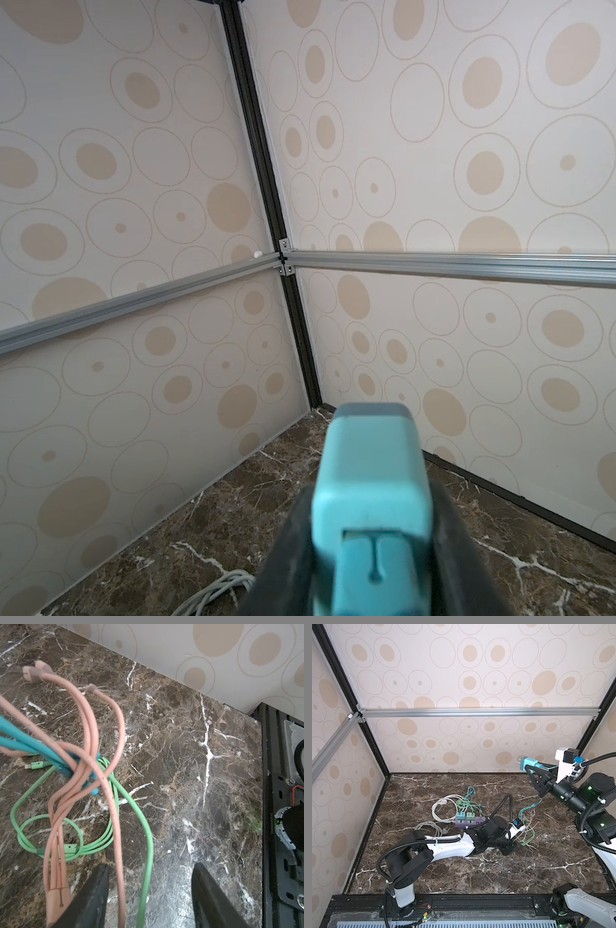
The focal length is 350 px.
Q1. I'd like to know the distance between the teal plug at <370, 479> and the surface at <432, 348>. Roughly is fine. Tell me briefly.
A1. Estimated: 65 cm.

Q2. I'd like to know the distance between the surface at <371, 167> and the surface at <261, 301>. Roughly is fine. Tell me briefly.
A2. Estimated: 45 cm.

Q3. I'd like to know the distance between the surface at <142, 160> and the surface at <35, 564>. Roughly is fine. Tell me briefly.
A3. Estimated: 72 cm.

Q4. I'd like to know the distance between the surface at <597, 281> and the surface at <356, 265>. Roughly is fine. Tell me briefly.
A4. Estimated: 44 cm.

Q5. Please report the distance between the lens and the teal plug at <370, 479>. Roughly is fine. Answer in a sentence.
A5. The teal plug at <370, 479> sits about 7 cm away.

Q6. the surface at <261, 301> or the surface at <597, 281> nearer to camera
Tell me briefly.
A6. Should be the surface at <597, 281>.

